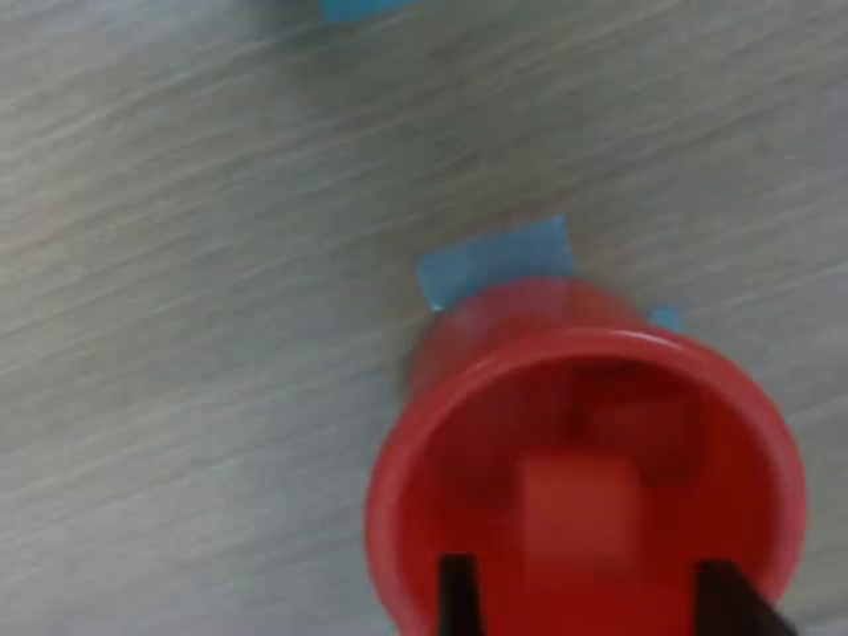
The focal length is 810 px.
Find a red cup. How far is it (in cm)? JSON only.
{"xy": [725, 463], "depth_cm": 20.1}
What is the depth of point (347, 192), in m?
0.226
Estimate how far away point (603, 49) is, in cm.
21.5
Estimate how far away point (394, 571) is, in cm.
17.8
